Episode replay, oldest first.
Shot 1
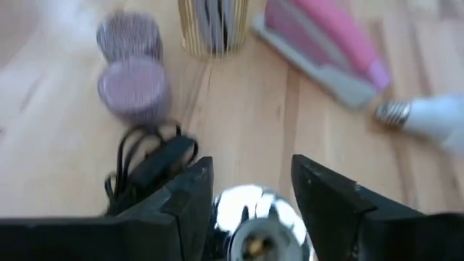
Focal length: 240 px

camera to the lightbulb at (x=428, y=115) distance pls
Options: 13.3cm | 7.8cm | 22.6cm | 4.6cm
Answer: 22.6cm
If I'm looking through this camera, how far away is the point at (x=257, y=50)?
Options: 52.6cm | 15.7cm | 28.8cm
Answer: 28.8cm
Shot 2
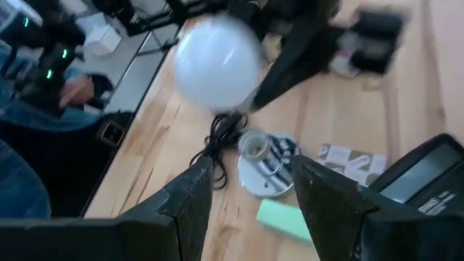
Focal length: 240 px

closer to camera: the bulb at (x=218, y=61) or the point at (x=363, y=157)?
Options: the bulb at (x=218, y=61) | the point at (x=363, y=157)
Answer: the bulb at (x=218, y=61)
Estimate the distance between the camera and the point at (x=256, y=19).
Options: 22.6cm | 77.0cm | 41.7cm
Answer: 22.6cm
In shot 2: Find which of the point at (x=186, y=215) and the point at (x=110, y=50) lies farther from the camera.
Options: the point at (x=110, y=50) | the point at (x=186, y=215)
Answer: the point at (x=110, y=50)
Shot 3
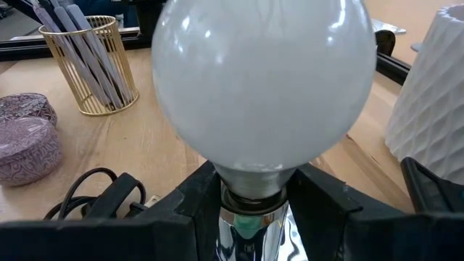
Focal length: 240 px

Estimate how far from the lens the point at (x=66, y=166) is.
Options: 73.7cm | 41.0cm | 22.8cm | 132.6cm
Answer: 22.8cm
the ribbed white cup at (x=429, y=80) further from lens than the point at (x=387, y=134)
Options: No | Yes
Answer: No
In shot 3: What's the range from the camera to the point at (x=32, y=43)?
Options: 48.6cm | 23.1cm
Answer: 48.6cm
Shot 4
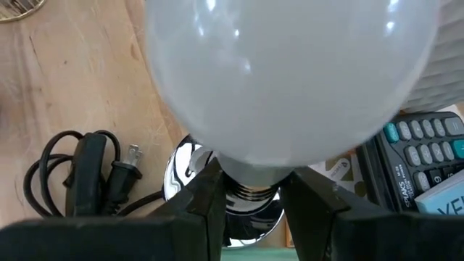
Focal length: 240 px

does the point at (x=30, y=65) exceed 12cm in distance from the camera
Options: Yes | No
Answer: Yes
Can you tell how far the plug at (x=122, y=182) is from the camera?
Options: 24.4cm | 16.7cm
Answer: 16.7cm
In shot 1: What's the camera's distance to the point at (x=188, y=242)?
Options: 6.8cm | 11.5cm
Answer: 6.8cm
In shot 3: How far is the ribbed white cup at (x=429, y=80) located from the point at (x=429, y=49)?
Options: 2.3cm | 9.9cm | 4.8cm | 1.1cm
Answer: 2.3cm
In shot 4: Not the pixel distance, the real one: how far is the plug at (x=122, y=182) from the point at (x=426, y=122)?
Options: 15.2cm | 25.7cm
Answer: 25.7cm
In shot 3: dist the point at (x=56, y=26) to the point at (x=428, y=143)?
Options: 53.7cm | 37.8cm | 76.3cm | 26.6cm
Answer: 37.8cm
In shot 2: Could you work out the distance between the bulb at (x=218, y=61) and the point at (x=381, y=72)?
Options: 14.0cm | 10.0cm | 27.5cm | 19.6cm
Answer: 14.0cm
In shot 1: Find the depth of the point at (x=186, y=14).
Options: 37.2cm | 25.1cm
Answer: 25.1cm
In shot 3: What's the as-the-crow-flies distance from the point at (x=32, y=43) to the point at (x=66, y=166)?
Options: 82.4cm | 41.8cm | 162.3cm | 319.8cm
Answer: 41.8cm
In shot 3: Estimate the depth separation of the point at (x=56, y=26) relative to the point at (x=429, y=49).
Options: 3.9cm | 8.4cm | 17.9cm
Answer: 8.4cm
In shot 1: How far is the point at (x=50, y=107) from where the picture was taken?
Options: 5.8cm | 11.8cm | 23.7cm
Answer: 23.7cm
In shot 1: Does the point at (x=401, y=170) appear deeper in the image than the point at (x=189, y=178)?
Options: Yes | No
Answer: Yes
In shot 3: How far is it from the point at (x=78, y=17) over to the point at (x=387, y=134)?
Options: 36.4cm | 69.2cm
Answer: 36.4cm
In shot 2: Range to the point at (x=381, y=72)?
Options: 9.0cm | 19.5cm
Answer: 19.5cm
